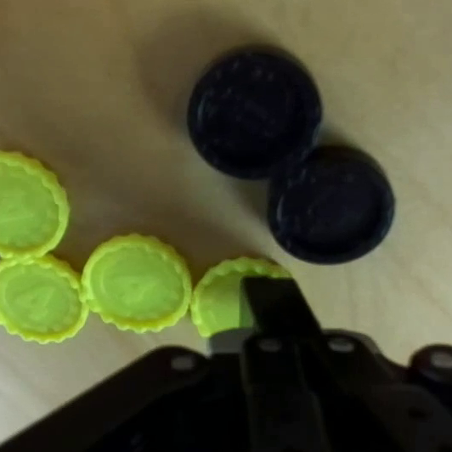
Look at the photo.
Query: Considering the gripper fingers open to 0.06 m, is the black disc at (253, 107) narrow enough to fit between them?
Result: yes
Query: Which side of the image would the yellow circle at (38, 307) move toward on its way to the black disc at (253, 107), the left or the right?
Result: right
Query: Seen from the wrist camera, is moving the yellow disc at (11, 206) toward the black disc at (253, 107) a move to the right or to the left?
Result: right
Query: Using the black disc at (253, 107) as the origin, is the yellow circle up or down along the image's vertical axis?
Result: down
Query: To place the yellow disc at (11, 206) at the yellow circle, would a person move it down or up in the picture?
Result: down
